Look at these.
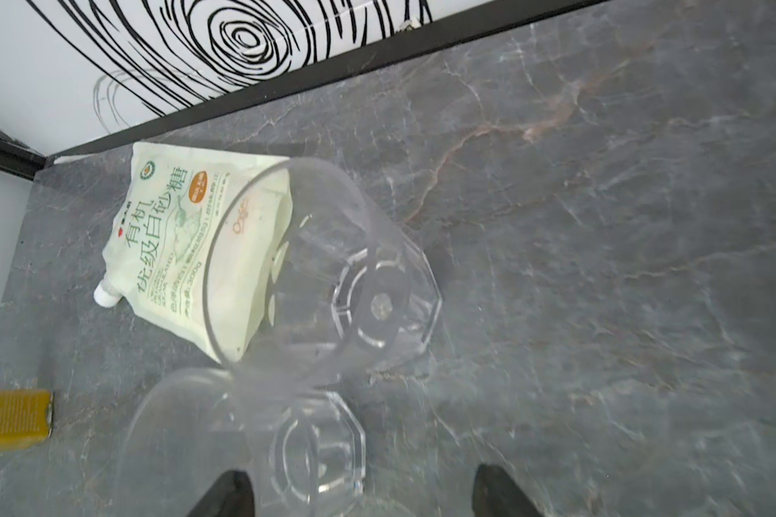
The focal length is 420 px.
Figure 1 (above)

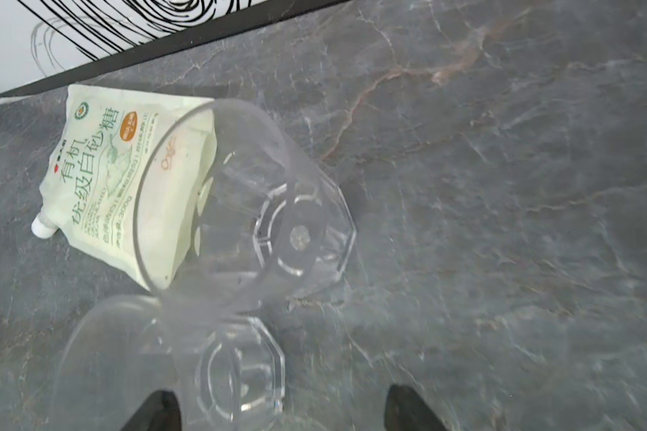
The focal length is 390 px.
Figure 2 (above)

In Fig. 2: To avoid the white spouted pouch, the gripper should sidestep right.
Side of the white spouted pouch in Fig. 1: left.
